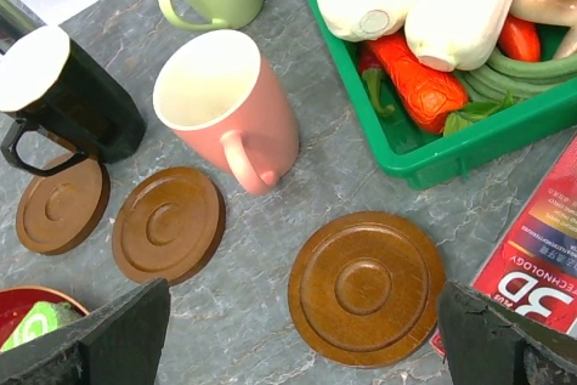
Query: If the robot pushed the black mug near (49, 85) sideways toward the pink mug near (219, 95), would it push to the right or left, as seen by the camera?
Result: right
Query: Imagine a barrier running down the left edge of the frame. Which would be nearer to it sideways, the pink mug near (219, 95) or the black mug near (49, 85)?
Result: the black mug
